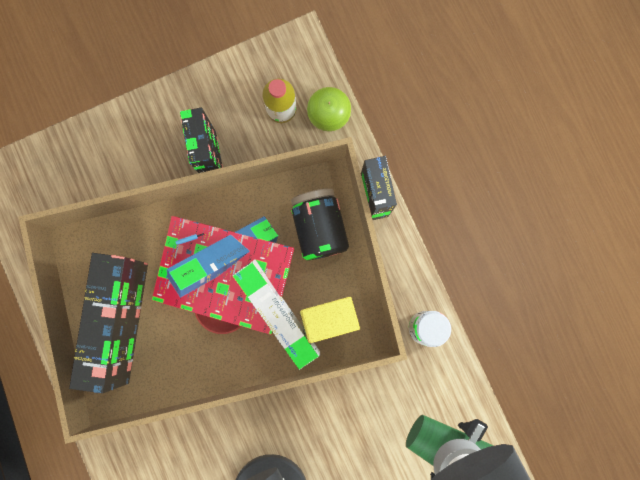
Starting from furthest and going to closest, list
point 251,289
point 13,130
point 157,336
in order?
point 13,130 → point 157,336 → point 251,289

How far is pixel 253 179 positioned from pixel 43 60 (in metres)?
1.278

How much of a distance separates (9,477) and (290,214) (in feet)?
4.626

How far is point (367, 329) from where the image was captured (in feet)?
4.632

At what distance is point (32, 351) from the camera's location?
2.288 metres

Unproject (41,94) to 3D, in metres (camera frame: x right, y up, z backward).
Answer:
(-0.875, 0.457, -2.364)

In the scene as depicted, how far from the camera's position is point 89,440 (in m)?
1.396

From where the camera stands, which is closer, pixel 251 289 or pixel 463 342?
pixel 251 289

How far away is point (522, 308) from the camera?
7.540 feet

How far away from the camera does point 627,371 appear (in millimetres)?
2280

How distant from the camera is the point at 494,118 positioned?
2.354 metres

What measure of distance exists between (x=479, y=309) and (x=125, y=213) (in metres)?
1.246

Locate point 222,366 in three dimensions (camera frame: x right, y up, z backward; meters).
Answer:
(-0.182, -0.236, -1.406)

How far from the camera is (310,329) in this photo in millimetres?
1301

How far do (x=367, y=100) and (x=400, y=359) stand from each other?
4.094 ft

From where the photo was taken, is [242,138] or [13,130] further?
[13,130]

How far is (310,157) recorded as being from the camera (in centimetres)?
136.8

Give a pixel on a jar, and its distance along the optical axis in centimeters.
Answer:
(429, 328), 129.7 centimeters
